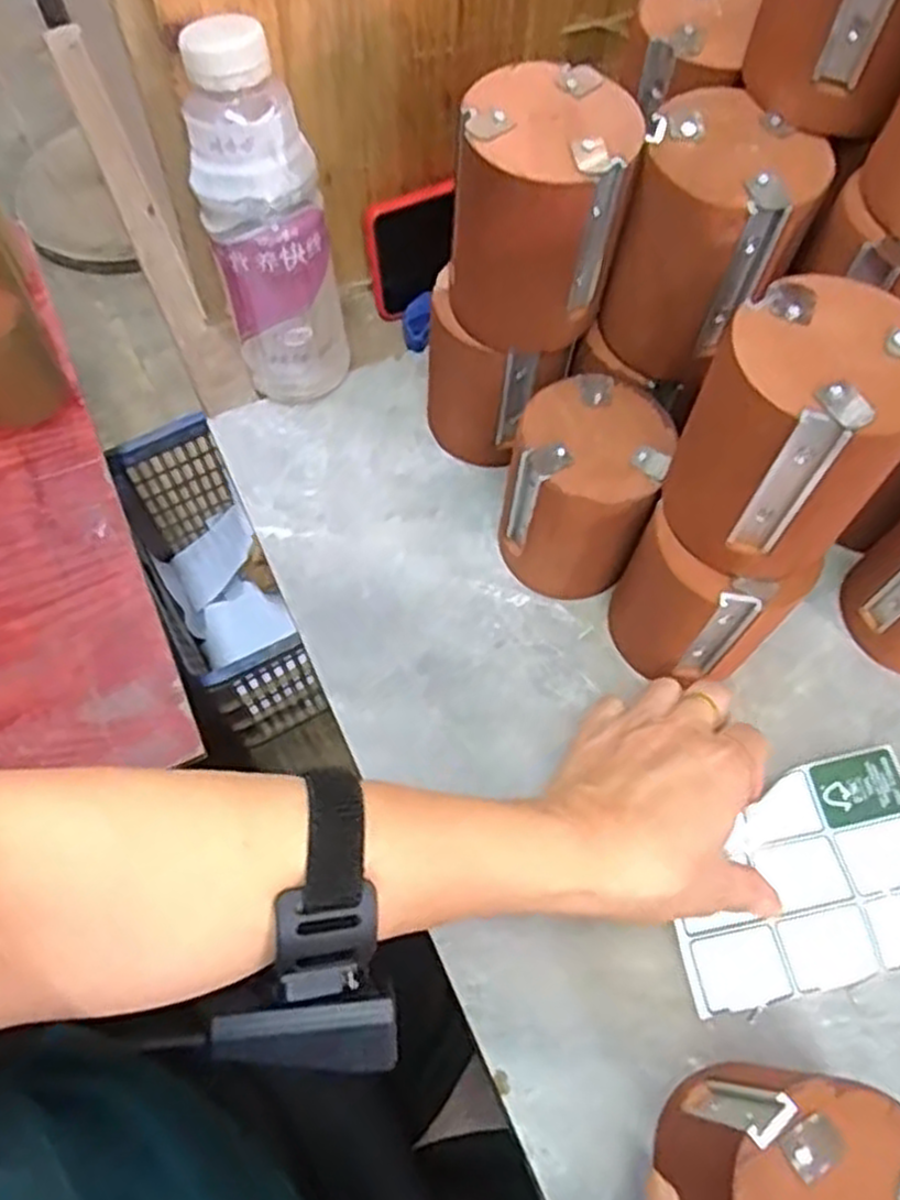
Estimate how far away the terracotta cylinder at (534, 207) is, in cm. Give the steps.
Opposite edges: (555, 63), (536, 353)
True size ≈ 13.6 cm
Size in pixels = √((555 − 536)² + (353 − 63)²) = 291 px
Focal length ≈ 830 px
Depth = focal length × true size / size in pixels = 830 × 13.6 / 291 = 38.8 cm
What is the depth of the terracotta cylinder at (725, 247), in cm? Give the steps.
Opposite edges: (763, 110), (627, 366)
True size ≈ 13.6 cm
Size in pixels = √((763 − 627)² + (366 − 110)²) = 290 px
Depth = focal length × true size / size in pixels = 830 × 13.6 / 290 = 38.9 cm
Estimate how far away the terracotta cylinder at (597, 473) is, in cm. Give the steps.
Opposite edges: (619, 381), (534, 592)
True size ≈ 12.3 cm
Size in pixels = √((619 − 534)² + (592 − 381)²) = 227 px
Depth = focal length × true size / size in pixels = 830 × 12.3 / 227 = 45.0 cm
